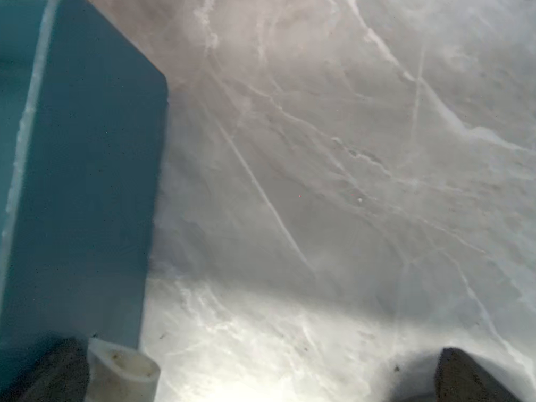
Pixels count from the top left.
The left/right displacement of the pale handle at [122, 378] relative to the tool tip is 0.04m left.
